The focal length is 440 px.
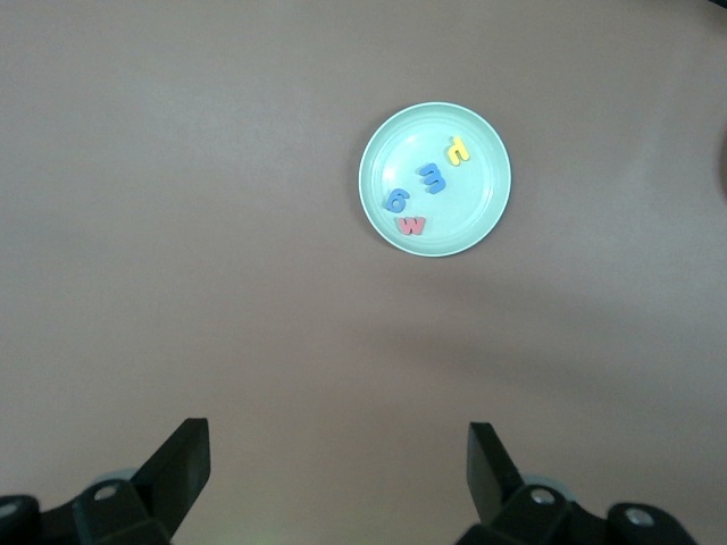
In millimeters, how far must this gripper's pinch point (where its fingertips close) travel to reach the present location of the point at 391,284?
468

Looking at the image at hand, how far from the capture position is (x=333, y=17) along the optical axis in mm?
571

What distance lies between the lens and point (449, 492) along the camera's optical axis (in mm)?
680

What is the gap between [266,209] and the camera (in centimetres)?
61.2

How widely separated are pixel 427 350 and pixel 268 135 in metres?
0.375

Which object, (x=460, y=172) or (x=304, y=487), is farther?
(x=304, y=487)

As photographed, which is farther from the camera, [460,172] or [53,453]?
[53,453]

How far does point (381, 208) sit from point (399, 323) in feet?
0.545

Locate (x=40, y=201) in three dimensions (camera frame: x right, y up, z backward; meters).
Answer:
(-0.460, 0.107, -0.614)

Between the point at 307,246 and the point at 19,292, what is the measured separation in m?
0.427

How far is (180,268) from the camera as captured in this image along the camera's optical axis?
627 mm

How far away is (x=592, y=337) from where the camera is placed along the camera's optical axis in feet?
2.087

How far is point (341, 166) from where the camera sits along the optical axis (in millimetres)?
601

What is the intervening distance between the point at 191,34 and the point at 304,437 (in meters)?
0.588

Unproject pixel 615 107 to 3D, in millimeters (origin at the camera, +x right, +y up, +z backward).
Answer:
(332, 228, -584)

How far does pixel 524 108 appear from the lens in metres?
0.586

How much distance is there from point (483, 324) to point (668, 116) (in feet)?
1.222

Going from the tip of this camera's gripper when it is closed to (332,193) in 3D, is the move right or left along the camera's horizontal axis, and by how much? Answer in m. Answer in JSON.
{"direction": "left", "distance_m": 0.038}

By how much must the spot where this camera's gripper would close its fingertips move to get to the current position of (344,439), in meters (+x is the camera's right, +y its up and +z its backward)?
(-0.024, -0.185, -0.503)

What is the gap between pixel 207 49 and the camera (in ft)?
1.898

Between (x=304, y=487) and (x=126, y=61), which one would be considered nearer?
(x=126, y=61)

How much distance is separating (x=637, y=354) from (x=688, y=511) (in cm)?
27.5

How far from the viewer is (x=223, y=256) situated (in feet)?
2.046

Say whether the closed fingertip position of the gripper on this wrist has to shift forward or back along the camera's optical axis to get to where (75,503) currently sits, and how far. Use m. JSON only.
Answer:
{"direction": "back", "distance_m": 0.059}

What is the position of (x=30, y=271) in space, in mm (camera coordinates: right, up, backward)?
(-487, 8, -630)
